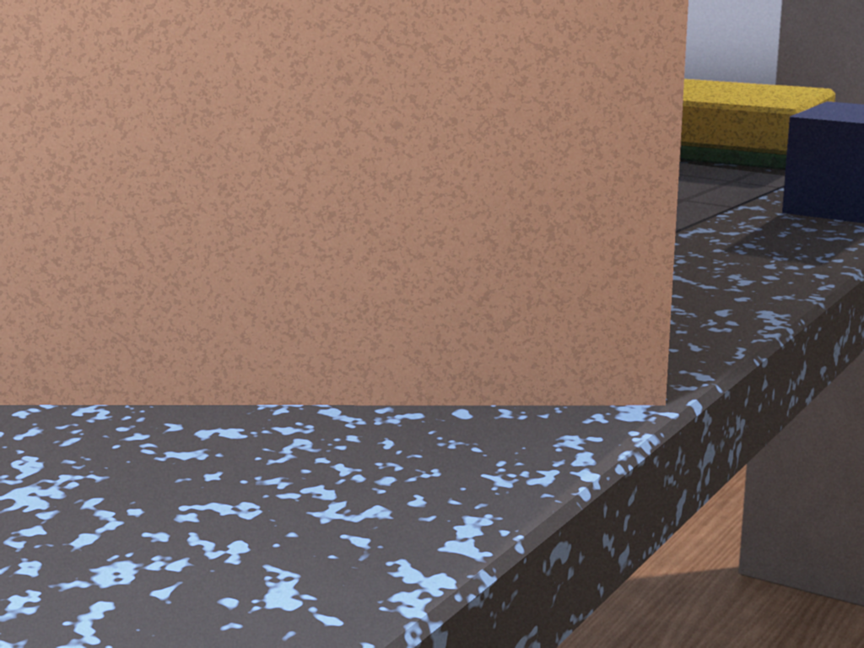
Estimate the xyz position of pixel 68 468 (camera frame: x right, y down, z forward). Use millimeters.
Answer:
(-72, 29, 282)

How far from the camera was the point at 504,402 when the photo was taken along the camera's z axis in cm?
31.7

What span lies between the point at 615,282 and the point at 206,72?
9.8cm

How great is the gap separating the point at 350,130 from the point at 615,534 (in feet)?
0.329

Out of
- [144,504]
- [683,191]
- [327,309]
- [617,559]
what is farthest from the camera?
[683,191]

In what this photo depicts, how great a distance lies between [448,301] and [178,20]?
0.082m

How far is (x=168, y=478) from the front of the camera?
0.910ft

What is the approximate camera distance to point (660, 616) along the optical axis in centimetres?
209.6

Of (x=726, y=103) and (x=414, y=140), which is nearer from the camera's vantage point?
(x=414, y=140)

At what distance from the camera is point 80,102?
0.296m

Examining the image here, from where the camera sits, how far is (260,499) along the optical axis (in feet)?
0.879

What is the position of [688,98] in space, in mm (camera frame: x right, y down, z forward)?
(107, -95, 593)

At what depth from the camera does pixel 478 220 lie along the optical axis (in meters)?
0.304

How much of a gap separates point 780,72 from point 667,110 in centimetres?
176.9

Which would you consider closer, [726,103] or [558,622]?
[558,622]

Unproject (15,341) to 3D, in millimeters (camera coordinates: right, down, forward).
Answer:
(-92, 4, 311)

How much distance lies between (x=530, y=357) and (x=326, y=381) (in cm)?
4.6

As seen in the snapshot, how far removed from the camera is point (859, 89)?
1.932 metres

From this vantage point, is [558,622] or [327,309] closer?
[558,622]

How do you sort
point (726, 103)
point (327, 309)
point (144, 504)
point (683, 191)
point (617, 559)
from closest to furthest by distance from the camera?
point (144, 504) → point (617, 559) → point (327, 309) → point (683, 191) → point (726, 103)

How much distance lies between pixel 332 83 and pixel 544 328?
0.232 feet

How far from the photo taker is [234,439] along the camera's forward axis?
29.7 centimetres

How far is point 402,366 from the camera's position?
1.030 feet
